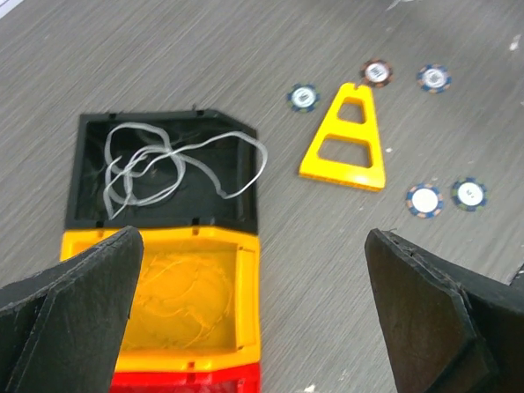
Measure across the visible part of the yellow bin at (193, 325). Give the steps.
Physical span: about 12.1 cm
Edges: (188, 227), (188, 371)
Span in pixels = 371 - 227 = 144 px
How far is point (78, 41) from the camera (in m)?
0.502
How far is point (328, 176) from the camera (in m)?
0.430
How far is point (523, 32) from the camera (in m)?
0.502
